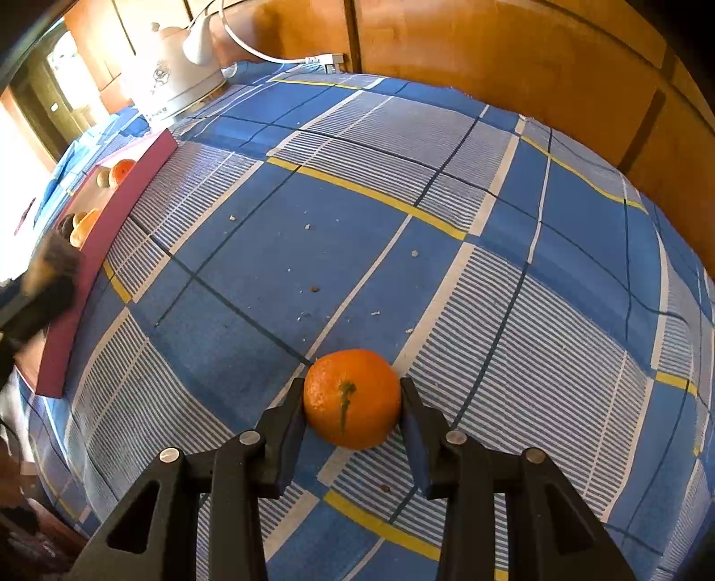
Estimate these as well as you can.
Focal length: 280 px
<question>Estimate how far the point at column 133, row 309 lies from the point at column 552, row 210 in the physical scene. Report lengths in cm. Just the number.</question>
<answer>31</answer>
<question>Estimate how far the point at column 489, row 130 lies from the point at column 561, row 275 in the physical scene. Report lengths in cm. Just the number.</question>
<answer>16</answer>
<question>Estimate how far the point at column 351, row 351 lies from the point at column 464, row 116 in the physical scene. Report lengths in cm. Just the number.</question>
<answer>25</answer>
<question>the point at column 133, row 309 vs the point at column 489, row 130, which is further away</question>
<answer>point at column 489, row 130</answer>
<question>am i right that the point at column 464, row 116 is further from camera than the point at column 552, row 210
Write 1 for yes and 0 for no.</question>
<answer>1</answer>
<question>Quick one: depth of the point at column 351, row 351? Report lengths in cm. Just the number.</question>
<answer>11</answer>
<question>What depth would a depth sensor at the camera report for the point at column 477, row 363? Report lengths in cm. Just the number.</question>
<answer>12</answer>
